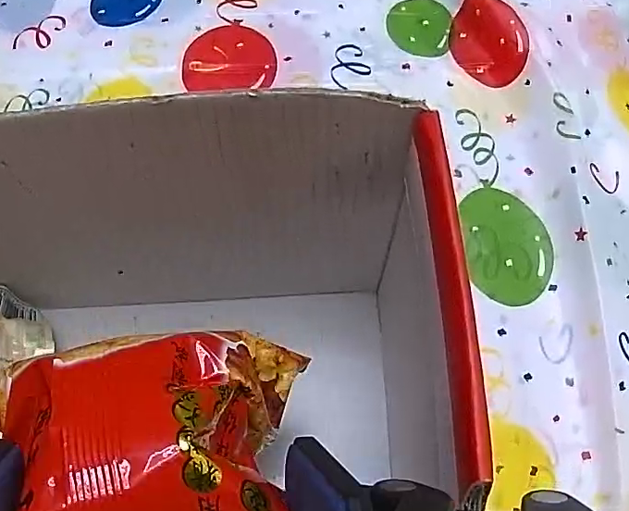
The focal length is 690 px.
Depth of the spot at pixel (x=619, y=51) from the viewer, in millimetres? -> 322 millimetres.
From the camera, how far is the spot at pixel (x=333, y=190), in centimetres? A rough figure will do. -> 20 centimetres.
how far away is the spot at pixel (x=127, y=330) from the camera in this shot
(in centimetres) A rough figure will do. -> 25 centimetres.
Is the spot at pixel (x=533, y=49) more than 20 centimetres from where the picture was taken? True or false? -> True.
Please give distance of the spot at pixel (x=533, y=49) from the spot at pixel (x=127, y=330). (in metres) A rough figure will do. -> 0.22 metres.
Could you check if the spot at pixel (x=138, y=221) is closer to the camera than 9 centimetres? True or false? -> False.
